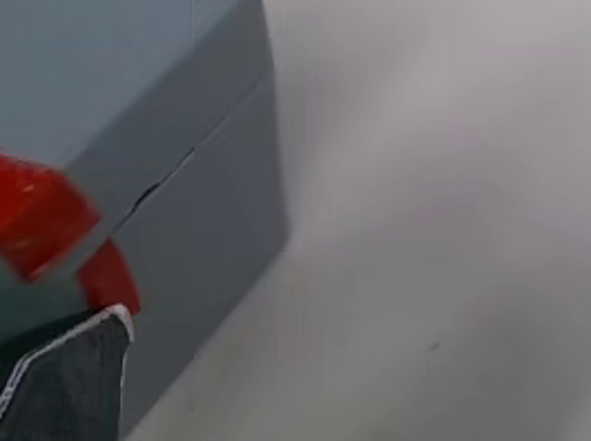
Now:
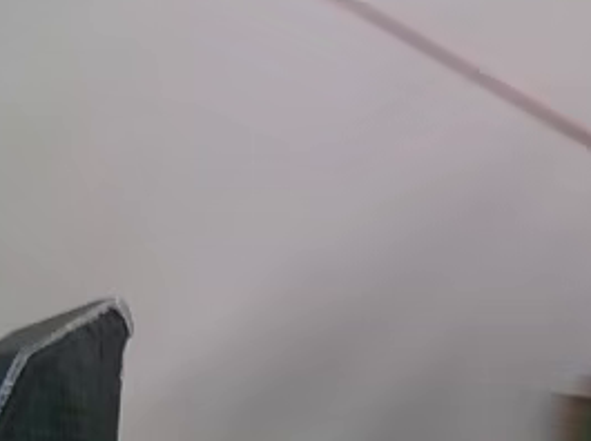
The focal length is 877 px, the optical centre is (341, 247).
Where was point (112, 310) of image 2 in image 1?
on the gripper
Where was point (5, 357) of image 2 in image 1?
on the gripper
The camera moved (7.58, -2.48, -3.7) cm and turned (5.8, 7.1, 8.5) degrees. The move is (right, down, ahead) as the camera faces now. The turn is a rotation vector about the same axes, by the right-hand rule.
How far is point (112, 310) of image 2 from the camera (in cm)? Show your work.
In image 1: it moves with the camera, so can't triangulate
Depth by eye ≈ 10.3 cm
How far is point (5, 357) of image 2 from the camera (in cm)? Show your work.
In image 1: it moves with the camera, so can't triangulate
Depth by eye ≈ 7.8 cm
